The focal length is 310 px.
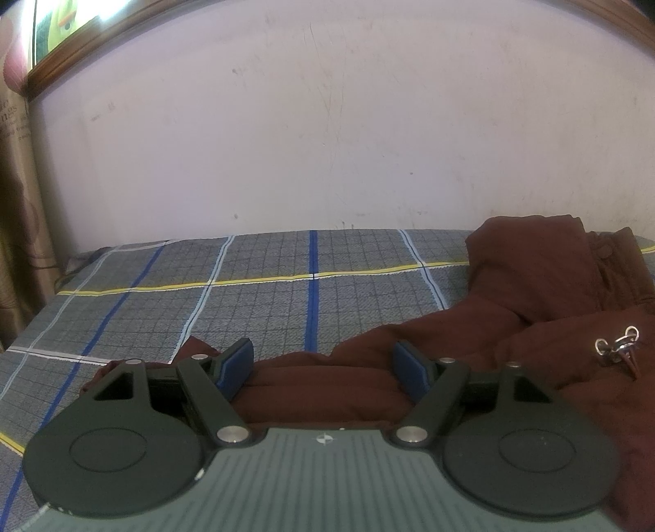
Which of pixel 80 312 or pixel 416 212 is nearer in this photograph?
pixel 80 312

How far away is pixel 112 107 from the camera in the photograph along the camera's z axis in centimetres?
32.4

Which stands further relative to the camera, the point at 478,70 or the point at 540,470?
the point at 478,70

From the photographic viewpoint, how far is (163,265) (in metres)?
0.338

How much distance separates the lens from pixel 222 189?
0.378 meters

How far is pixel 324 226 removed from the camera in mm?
388

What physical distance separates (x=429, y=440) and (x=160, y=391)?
7.8 centimetres

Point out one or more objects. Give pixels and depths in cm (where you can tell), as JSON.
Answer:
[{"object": "grey checked sheet", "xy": [254, 299], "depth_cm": 25.8}, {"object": "large brown padded jacket", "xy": [545, 327]}, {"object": "curtain", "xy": [16, 229]}, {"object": "cord", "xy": [618, 348]}, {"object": "plain wall", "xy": [328, 143], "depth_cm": 33.9}]

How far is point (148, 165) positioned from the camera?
36.7 centimetres

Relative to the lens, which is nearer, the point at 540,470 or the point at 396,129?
the point at 540,470

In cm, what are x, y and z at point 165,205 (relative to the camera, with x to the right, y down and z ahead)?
(-22.3, -9.7, 39.4)

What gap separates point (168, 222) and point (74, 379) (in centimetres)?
27.9

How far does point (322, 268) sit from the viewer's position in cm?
29.3

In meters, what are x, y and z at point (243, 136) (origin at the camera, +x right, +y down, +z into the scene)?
(-0.094, -0.167, 0.343)

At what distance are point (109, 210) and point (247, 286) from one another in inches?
12.66

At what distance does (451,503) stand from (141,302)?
1.004 ft

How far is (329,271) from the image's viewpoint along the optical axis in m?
0.285

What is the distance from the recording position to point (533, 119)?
28.2cm
